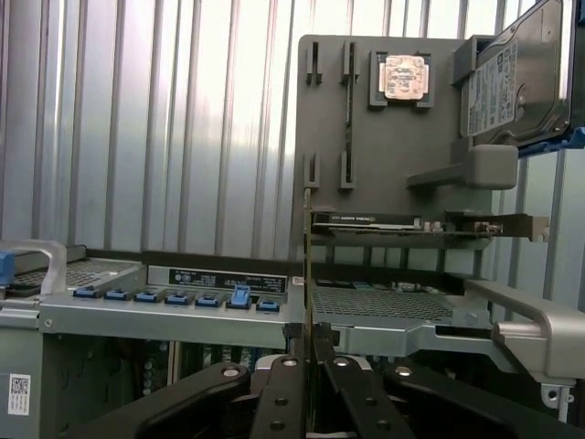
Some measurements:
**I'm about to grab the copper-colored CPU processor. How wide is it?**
About 4.3 cm, judging by the image.

